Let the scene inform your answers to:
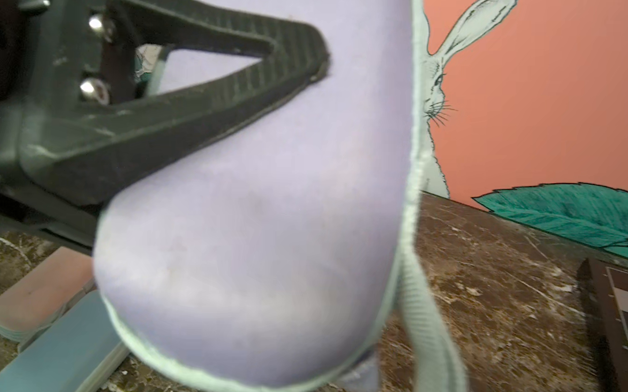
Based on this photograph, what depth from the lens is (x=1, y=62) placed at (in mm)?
63

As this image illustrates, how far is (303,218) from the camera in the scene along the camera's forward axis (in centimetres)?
7.3

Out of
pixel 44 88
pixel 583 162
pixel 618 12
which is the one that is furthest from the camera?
pixel 583 162

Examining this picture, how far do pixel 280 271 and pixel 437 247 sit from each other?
0.455 meters

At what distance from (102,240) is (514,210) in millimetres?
632

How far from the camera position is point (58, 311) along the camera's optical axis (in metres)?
0.289

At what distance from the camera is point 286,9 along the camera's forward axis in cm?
9.9

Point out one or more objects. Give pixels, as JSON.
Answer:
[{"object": "pale strap", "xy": [430, 339]}]

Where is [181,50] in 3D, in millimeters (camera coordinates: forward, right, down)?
(94, -43, -43)

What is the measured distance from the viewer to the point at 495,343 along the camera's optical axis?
14.78 inches

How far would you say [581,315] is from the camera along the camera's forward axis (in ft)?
1.376

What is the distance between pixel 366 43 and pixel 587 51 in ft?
1.663

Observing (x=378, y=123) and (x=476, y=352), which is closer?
(x=378, y=123)

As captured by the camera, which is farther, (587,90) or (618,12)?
(587,90)

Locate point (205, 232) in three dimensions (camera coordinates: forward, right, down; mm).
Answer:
(70, -26, 8)

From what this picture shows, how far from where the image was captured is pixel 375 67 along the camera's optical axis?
0.091 metres

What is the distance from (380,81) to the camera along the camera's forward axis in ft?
0.293

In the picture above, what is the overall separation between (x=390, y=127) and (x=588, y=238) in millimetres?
604
